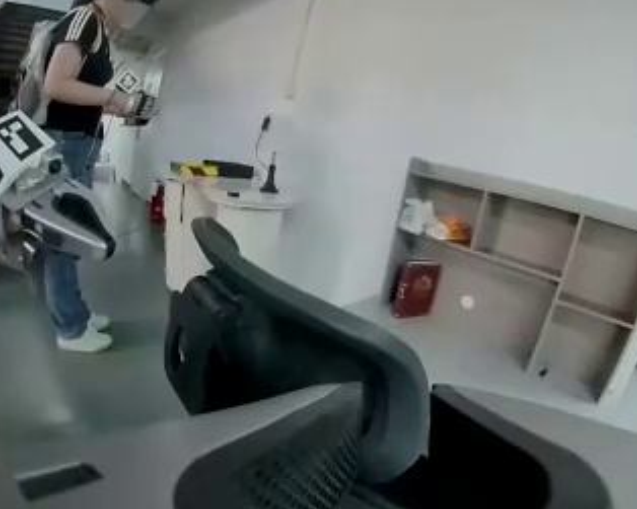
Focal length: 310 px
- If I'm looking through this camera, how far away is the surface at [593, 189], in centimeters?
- approximately 70.3cm
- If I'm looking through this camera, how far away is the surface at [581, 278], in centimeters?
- approximately 76.7cm
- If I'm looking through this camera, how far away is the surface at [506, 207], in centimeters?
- approximately 93.6cm
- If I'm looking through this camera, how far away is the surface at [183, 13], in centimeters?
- approximately 319.5cm
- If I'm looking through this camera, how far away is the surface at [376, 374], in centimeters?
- approximately 21.4cm
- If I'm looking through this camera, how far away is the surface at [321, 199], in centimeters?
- approximately 159.8cm
